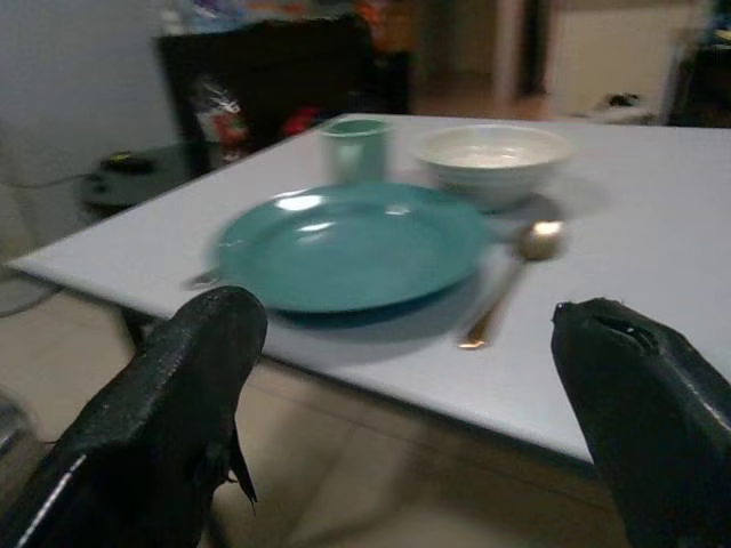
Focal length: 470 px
**Range to the teal plate near x=350, y=246 in m?**
0.435 m

**Is the camera more than 0.2 m away from pixel x=493, y=285? True or false?**
true

**Say whether pixel x=234, y=289 is located less than 0.04 m from the camera that shot this. True or false?**
false

**What's the range from the camera to pixel x=527, y=159 in m?**
0.528 m

**Pixel x=359, y=226 — depth in m?**
0.463 m

**For pixel x=420, y=252 and pixel x=607, y=343, how much farther from the camera is the first in m?**
0.332 m

